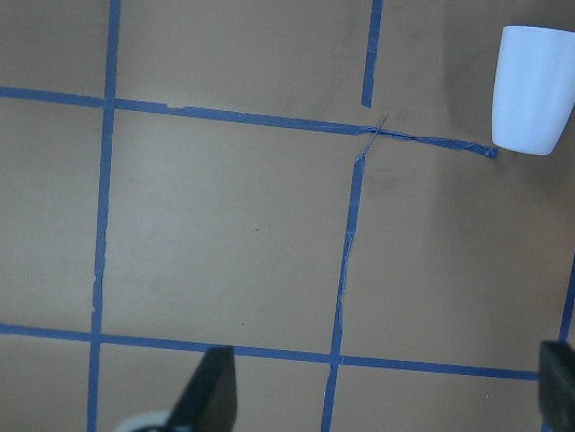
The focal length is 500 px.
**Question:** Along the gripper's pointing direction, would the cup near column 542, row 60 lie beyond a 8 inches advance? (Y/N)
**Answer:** Y

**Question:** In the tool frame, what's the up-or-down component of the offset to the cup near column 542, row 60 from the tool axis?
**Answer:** up by 5 inches

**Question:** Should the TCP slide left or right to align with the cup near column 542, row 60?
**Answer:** right

